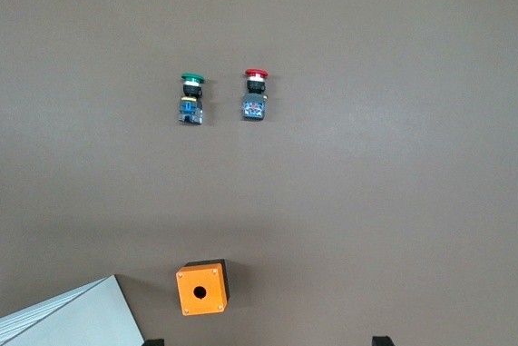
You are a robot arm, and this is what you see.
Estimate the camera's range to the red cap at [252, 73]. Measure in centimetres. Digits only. 57.9
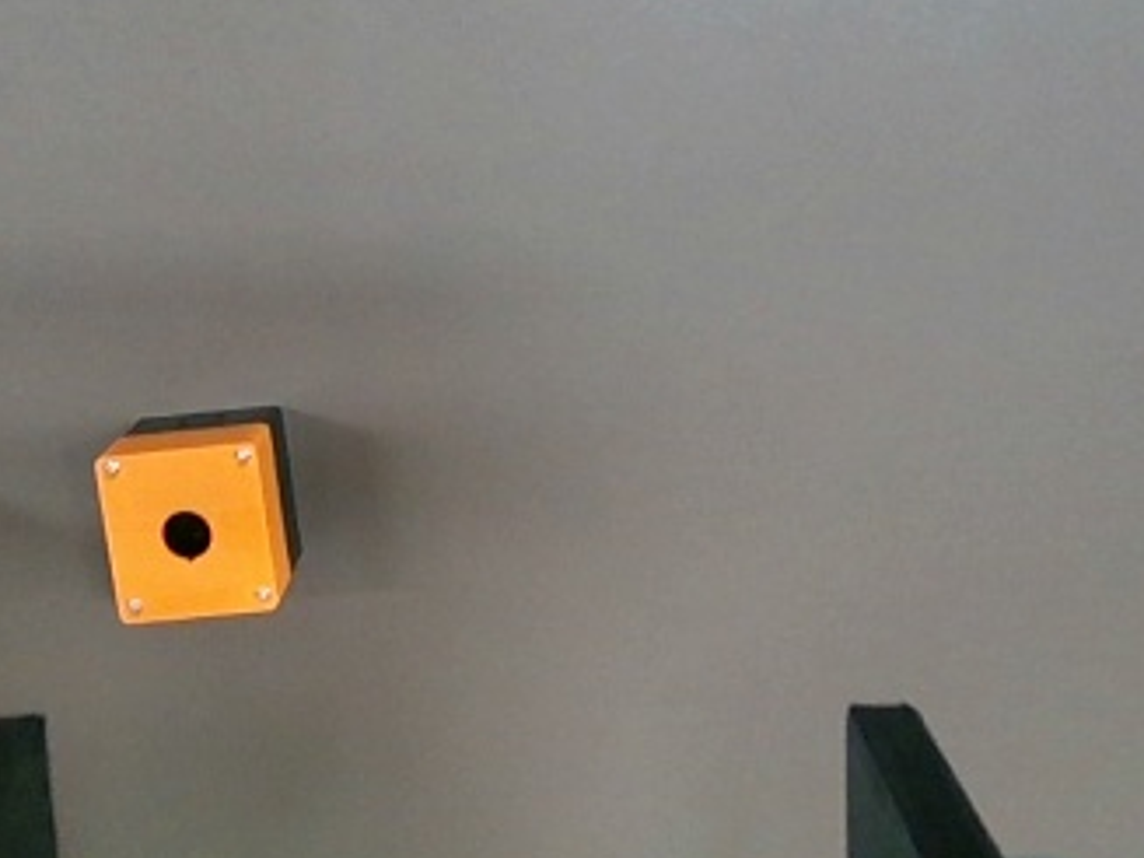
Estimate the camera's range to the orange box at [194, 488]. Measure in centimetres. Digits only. 59.1
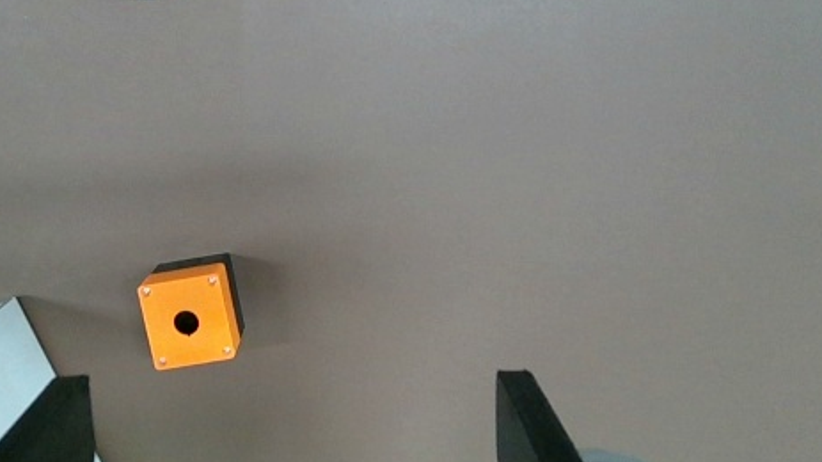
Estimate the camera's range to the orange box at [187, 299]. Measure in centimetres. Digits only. 58.9
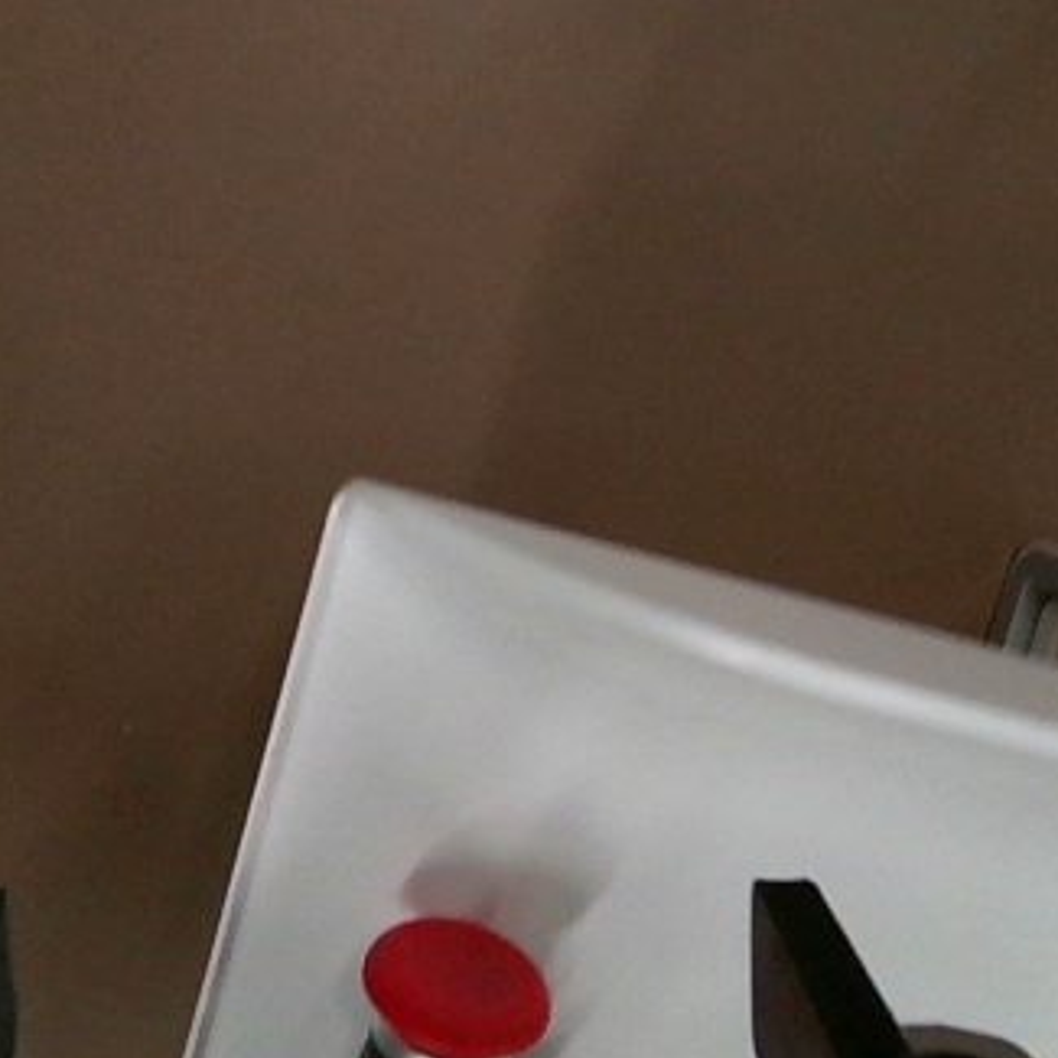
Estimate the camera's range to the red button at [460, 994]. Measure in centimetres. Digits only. 26.9
